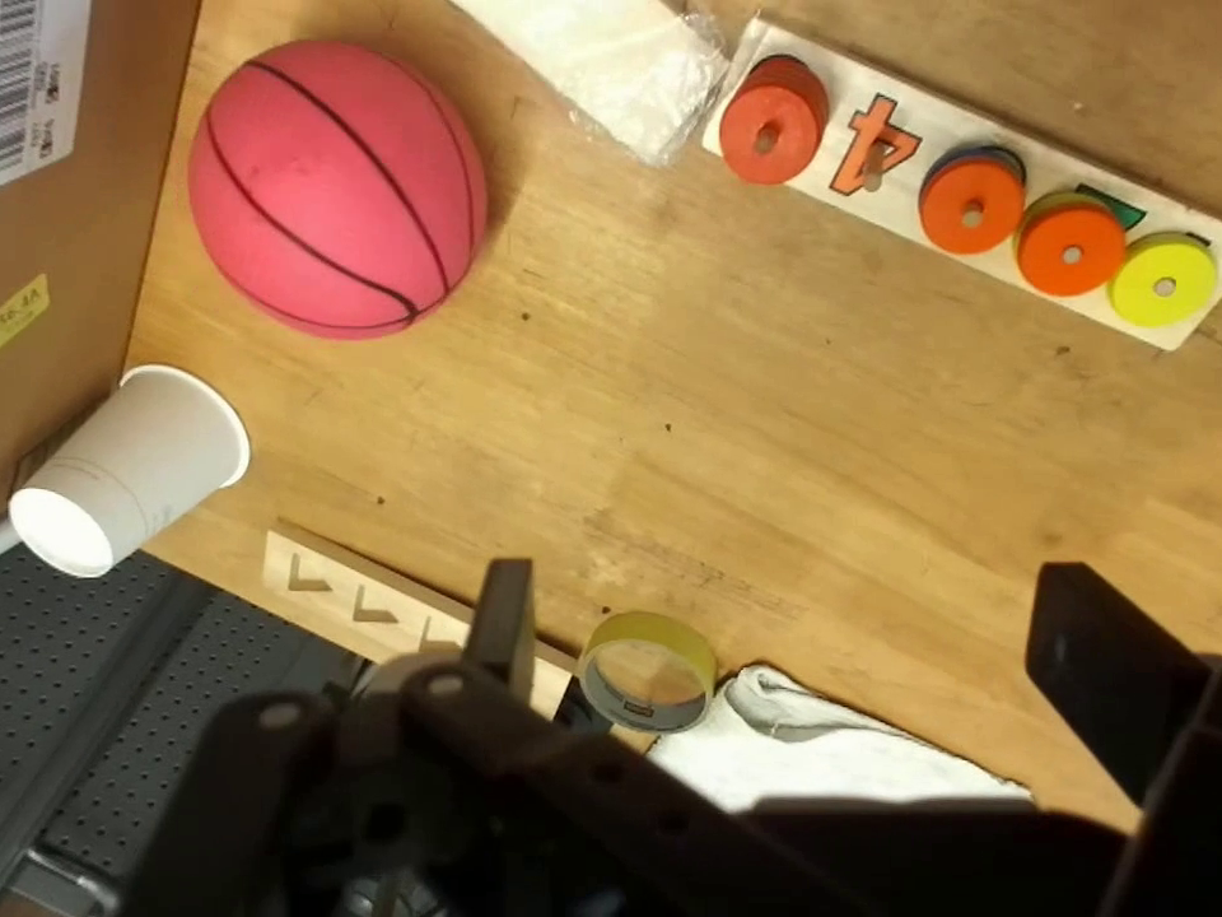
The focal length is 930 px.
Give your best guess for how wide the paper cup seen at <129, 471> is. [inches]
2.9 inches, roughly.

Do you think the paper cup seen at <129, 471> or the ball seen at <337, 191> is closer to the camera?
The ball is closer to the camera.

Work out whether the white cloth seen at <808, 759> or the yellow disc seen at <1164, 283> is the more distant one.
My answer is the white cloth.

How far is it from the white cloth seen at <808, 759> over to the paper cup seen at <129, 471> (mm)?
That's roughly 439 millimeters.

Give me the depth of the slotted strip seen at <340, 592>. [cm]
The camera is 62.7 centimeters from the slotted strip seen at <340, 592>.

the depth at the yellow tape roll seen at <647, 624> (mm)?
Around 570 millimeters.

